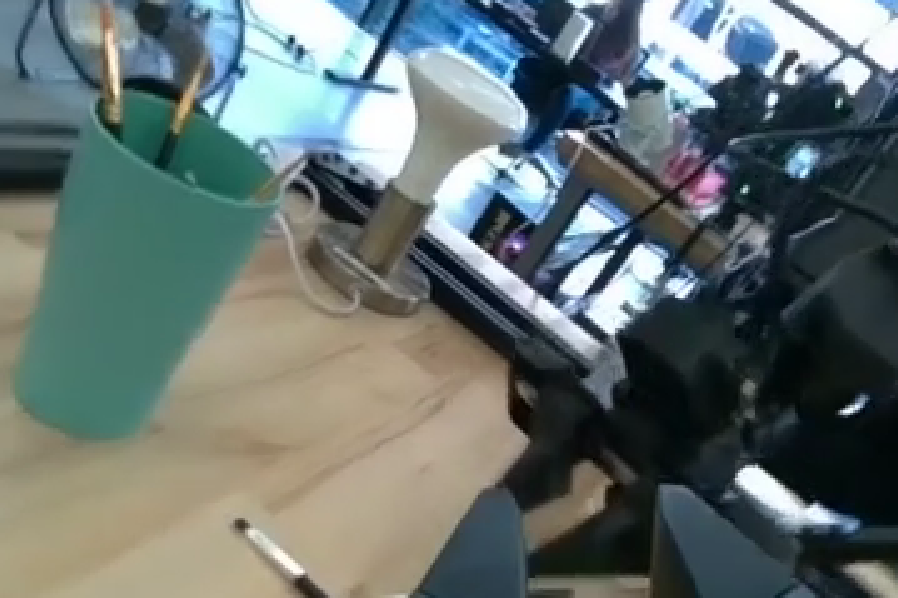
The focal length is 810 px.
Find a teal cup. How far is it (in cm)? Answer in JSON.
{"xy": [158, 228], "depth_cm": 29.3}
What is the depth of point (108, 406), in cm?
34.1
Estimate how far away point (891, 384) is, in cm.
36.0
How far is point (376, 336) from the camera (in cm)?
57.3
